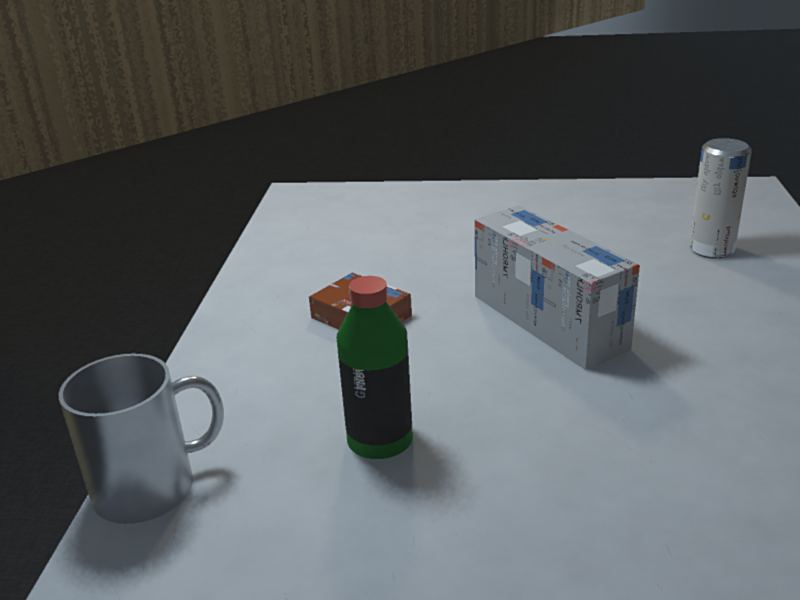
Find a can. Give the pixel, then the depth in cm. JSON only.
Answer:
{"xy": [719, 197], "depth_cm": 96.6}

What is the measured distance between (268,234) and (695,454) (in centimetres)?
63.9

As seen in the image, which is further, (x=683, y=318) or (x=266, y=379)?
(x=683, y=318)

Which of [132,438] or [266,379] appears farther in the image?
[266,379]

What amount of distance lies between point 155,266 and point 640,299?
6.596ft

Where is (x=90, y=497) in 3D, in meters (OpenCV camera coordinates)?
(-0.248, 0.158, 0.676)

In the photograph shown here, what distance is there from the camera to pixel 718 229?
3.232 feet

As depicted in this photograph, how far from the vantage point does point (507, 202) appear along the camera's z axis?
118.5cm

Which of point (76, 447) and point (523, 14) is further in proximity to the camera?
point (523, 14)

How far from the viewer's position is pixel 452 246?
1.07 metres

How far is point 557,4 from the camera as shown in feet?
16.71

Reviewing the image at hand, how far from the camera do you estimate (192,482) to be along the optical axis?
2.320ft

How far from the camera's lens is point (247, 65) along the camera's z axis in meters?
3.92

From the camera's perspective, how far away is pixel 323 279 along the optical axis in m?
1.01

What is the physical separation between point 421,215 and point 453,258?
0.14 metres

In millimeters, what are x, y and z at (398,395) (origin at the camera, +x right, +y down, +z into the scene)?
(-1, 79, 698)

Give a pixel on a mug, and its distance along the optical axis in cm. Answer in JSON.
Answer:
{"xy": [136, 439], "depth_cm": 63.5}

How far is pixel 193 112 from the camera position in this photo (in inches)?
150.91

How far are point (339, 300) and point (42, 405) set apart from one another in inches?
55.11
